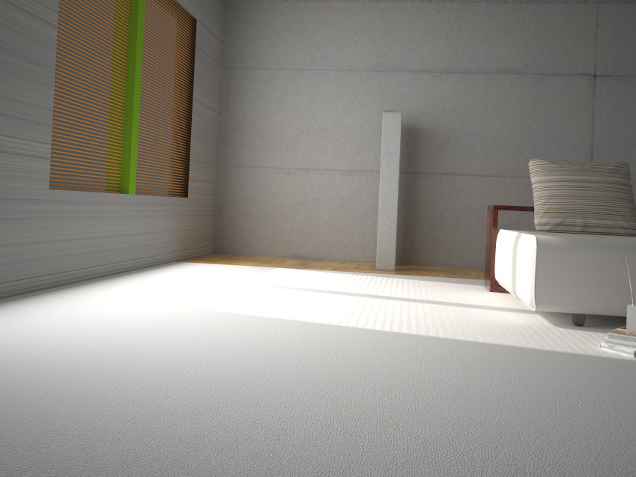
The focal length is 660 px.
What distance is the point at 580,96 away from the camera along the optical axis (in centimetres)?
759

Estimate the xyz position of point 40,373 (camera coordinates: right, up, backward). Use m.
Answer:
(-0.98, -0.47, -2.37)

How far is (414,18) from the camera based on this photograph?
25.6 feet

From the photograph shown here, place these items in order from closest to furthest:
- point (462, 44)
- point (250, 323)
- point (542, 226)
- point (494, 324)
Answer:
point (250, 323), point (494, 324), point (542, 226), point (462, 44)

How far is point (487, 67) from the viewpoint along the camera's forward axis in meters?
7.71

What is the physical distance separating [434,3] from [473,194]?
91.8 inches

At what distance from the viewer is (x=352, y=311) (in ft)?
13.4

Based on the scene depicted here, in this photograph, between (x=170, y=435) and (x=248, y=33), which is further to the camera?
(x=248, y=33)

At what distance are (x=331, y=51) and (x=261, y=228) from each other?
2335 millimetres

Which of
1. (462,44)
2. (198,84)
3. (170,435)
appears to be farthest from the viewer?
(462,44)

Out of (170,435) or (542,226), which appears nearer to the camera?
(170,435)

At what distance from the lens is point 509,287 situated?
15.3 feet

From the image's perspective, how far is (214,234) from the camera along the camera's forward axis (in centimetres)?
823

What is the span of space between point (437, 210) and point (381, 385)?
5632 mm

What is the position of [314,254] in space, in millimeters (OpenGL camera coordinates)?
(-45, -188, -8076)

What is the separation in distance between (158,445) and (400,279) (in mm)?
4528

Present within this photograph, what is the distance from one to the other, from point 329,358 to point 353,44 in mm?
5858

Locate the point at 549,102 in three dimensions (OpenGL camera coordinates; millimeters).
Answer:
(2705, 1583, -7631)

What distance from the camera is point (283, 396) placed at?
2224mm

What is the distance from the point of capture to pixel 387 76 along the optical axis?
787 centimetres

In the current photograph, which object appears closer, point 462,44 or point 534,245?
point 534,245

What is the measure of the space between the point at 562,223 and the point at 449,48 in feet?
11.4

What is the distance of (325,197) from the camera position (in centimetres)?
803
